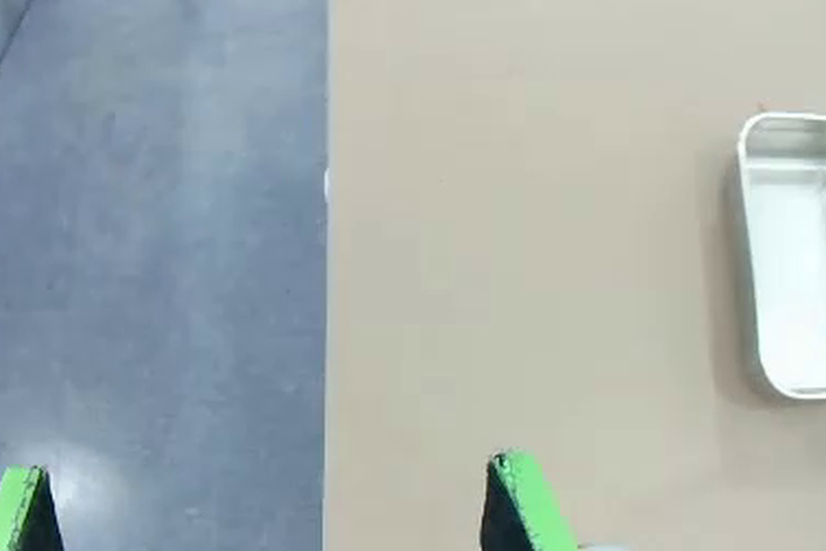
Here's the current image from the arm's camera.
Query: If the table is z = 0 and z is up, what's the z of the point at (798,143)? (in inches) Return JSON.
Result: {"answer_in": 0.8}
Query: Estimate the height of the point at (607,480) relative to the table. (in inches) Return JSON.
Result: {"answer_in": 0.0}
